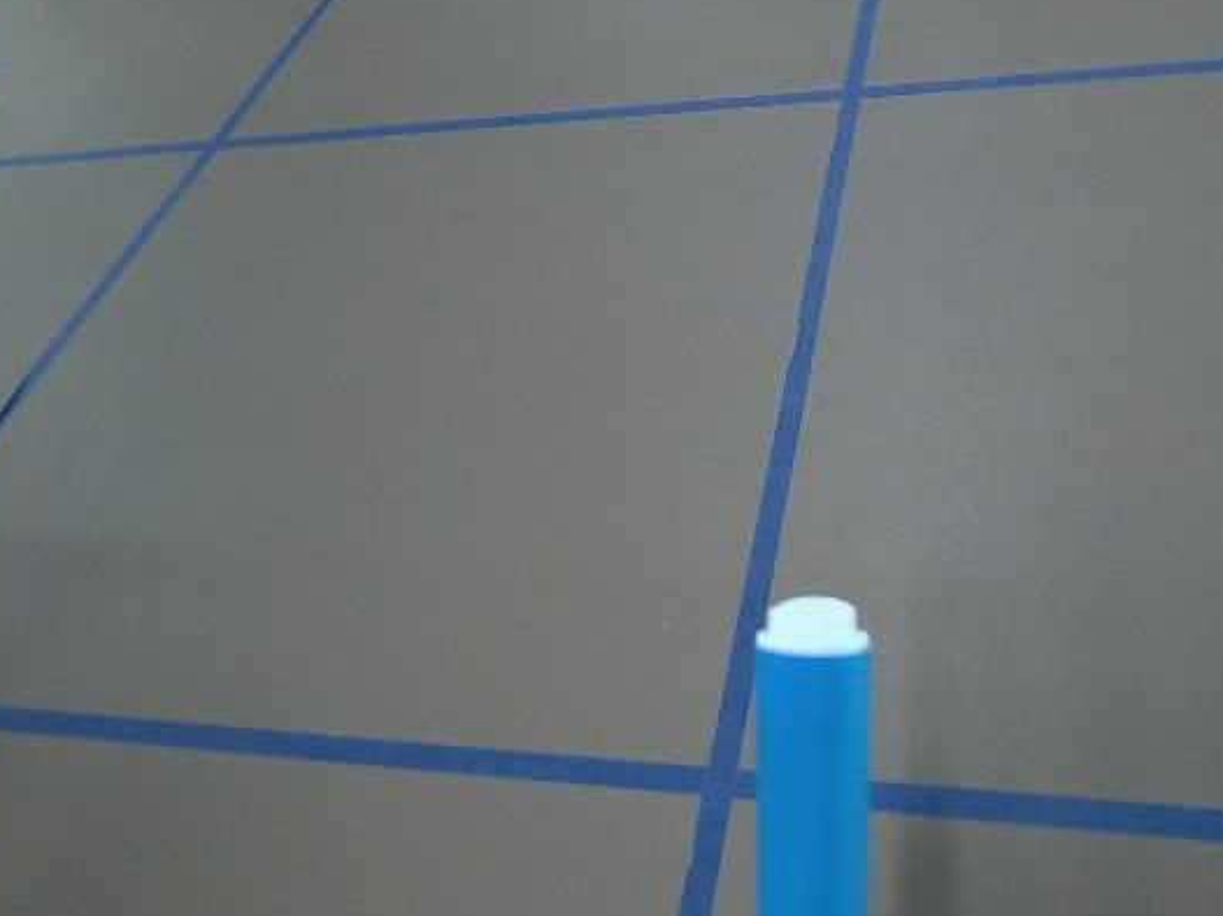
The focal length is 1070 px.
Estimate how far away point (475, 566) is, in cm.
42.4
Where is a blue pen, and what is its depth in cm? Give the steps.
Pixel: (814, 659)
Edges: (759, 848), (866, 848)
Size in pixels = 866 − 759 = 107 px
Real size ≈ 1.5 cm
Distance = focal length × real size ÷ size in pixels = 1070 × 1.5 ÷ 107 = 15.0 cm
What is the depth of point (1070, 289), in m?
0.458
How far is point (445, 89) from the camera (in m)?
0.664
